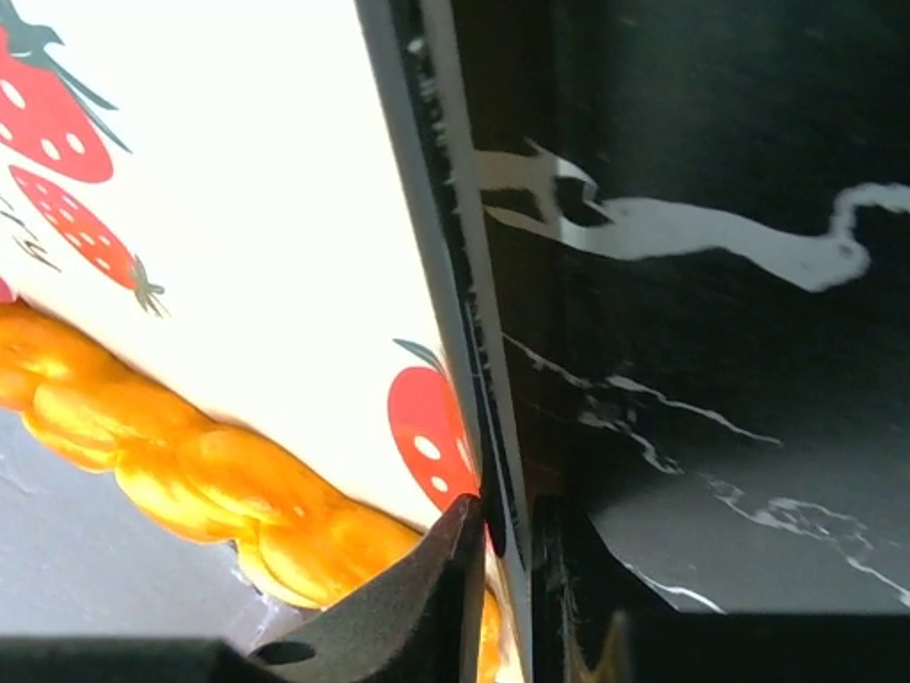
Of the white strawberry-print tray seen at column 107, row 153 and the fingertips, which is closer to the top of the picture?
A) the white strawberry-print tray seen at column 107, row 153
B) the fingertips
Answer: A
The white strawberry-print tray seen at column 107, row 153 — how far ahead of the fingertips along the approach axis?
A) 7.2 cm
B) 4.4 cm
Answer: B
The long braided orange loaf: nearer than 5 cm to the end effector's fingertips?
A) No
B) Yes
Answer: A
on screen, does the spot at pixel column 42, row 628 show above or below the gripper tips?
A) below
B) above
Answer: A
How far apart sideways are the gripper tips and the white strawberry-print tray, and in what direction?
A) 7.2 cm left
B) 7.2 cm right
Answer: A
